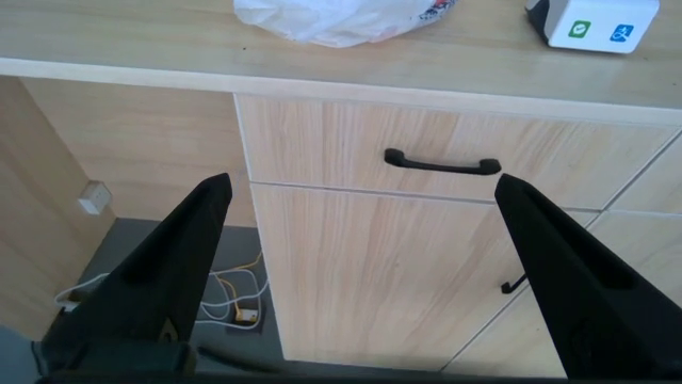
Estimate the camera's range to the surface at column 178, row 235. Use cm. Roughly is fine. 10 centimeters.
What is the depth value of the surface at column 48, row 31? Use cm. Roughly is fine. Depth: 34 centimeters.
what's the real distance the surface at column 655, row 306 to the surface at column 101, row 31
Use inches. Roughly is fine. Roughly 18 inches.
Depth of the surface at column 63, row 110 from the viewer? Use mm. About 960 millimeters.
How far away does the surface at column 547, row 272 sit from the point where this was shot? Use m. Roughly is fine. 0.10 meters from the camera.
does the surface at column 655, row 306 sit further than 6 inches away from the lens no
